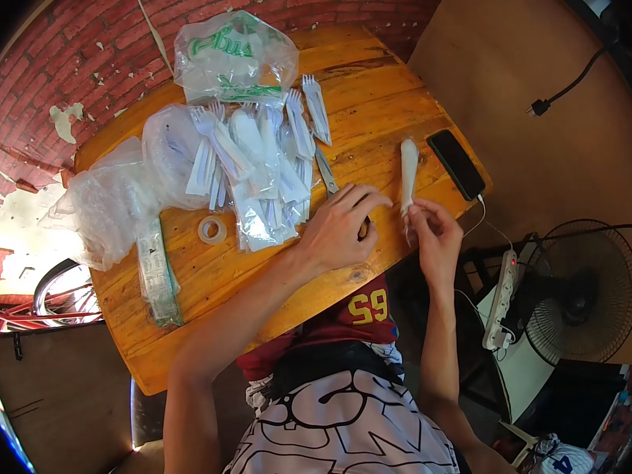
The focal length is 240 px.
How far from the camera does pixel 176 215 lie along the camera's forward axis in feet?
1.198

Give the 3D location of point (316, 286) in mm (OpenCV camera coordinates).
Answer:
(1, 76, 372)

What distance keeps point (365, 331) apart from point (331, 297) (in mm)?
190

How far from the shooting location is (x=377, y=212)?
0.400 meters

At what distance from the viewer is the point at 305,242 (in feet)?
1.153

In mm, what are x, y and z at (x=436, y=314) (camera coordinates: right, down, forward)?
(187, 121, 331)

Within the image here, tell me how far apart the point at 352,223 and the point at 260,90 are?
0.214 meters

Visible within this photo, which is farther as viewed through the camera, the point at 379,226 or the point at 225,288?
the point at 379,226

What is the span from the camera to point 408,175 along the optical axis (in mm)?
380

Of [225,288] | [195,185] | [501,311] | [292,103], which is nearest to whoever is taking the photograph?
[195,185]

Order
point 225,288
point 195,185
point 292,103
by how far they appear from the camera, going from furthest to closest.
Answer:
1. point 292,103
2. point 225,288
3. point 195,185

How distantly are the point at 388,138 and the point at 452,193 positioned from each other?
17.0 centimetres

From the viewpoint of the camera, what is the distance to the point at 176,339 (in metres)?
0.322

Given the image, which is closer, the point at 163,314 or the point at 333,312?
the point at 163,314

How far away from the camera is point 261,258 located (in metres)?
0.368

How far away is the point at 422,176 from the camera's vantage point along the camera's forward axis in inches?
16.93

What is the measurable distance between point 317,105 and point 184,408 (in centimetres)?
52.7

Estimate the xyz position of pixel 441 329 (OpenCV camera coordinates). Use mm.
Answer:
(196, 145, 325)

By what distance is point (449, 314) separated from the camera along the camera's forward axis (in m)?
0.322

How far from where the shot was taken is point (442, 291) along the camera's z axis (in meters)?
0.320

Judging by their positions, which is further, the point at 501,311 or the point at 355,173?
the point at 501,311

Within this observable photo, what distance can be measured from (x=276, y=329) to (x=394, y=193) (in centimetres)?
30.5

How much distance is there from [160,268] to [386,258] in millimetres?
377
